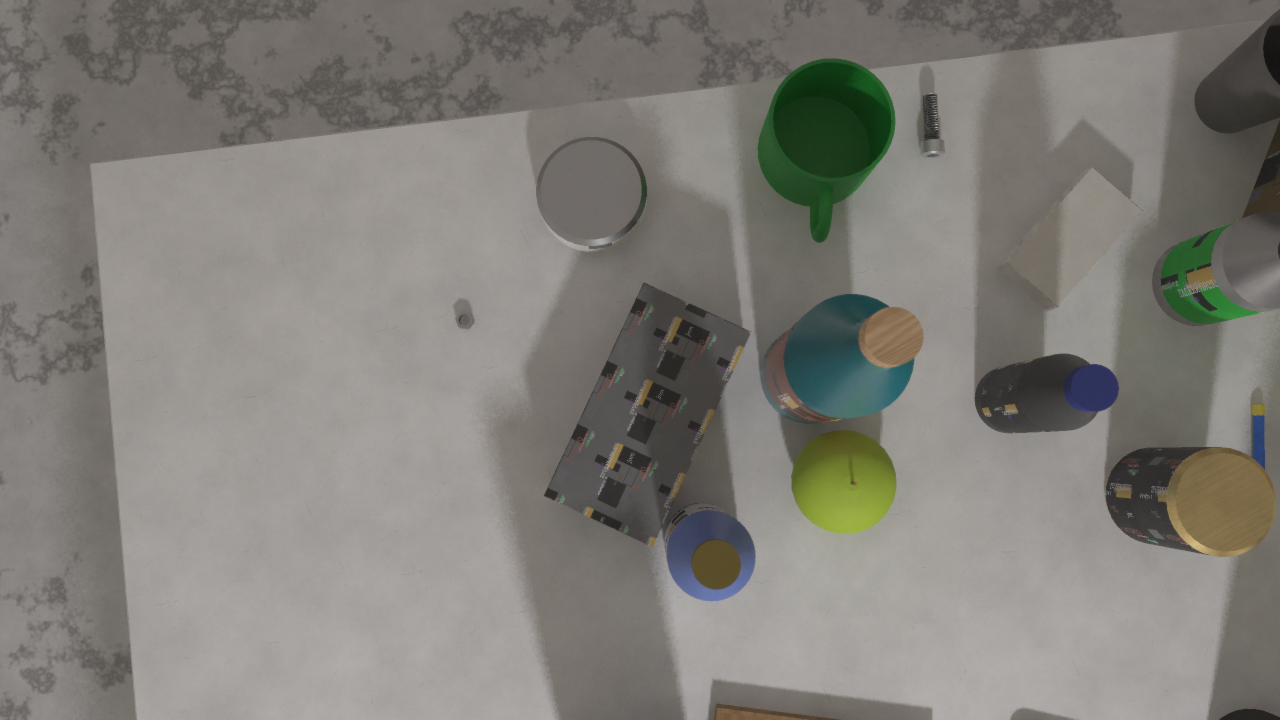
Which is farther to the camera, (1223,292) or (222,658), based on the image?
(222,658)

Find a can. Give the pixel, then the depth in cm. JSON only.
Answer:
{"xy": [592, 194], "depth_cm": 84.4}

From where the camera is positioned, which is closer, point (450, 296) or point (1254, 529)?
point (1254, 529)

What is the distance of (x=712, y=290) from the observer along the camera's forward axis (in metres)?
0.873

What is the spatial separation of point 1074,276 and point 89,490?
55.47 inches

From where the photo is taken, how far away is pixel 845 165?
0.876m

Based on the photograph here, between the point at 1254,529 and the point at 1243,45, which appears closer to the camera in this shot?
the point at 1254,529

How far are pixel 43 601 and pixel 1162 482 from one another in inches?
59.94

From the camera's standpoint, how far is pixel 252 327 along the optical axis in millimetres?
873

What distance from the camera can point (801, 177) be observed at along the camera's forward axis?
0.804 m

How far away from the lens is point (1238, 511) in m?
0.747

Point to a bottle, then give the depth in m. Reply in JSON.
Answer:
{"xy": [708, 552], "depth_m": 0.678}

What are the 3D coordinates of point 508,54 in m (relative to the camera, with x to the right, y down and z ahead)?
(-0.199, -0.463, 1.679)

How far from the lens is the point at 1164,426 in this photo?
2.826ft

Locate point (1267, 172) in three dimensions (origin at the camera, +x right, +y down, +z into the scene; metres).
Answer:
(0.488, -0.146, 0.862)

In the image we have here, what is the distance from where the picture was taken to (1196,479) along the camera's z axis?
2.457 ft

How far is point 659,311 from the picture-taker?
80.9cm

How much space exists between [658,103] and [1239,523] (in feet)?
1.704

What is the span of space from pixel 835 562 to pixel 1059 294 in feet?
0.875
